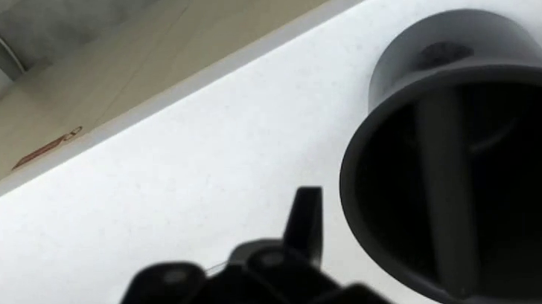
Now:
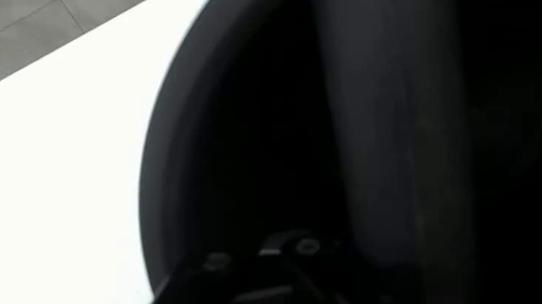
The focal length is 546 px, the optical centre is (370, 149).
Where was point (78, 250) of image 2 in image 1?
[250, 173]
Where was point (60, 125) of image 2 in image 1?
[244, 106]
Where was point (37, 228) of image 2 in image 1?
[227, 161]
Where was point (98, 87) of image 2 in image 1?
[266, 85]
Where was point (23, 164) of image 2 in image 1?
[222, 127]
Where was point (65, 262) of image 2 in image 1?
[242, 179]
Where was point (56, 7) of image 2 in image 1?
out of view
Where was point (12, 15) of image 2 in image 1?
out of view
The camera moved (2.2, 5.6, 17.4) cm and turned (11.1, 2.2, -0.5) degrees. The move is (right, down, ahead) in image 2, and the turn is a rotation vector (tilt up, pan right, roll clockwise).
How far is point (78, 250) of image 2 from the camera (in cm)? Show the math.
Same point in image 1: (250, 173)
Lens distortion: small
Without the rotation = (250, 173) rotated by (-11.1, -2.2, 0.5) degrees = (223, 281)
Parallax in x = 223 - 78 = 145 px
Pixels from centre = 223 - 370 = -147 px
Depth = (focal length · move right - pixels from centre · move ahead) / parallax = (546 · 2.2 - (-147) · 17.4) / 145 = (1201.2 - (-2557.8)) / 145 = 3759 / 145 = 25.9 cm
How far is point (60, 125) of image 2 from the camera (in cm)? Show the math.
Same point in image 1: (244, 106)
Lens distortion: small
Without the rotation = (244, 106) rotated by (-11.1, -2.2, 0.5) degrees = (221, 211)
Parallax in x = 221 - 60 = 161 px
Pixels from centre = 221 - 370 = -149 px
Depth = (focal length · move right - pixels from centre · move ahead) / parallax = (546 · 2.2 - (-149) · 17.4) / 161 = (1201.2 - (-2592.6)) / 161 = 3793.8 / 161 = 23.6 cm
